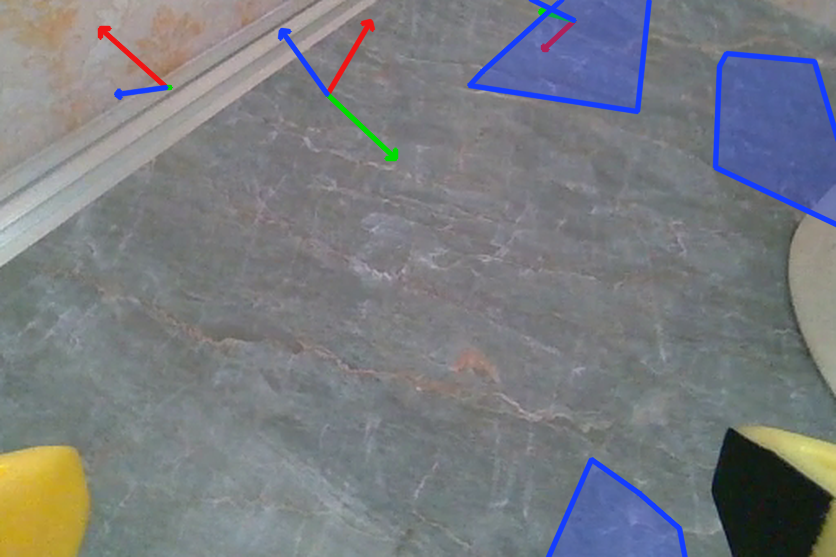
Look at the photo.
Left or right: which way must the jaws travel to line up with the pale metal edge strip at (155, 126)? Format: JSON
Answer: {"estimate": "left"}
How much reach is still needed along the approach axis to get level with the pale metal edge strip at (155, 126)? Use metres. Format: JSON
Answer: {"estimate_m": 0.236}
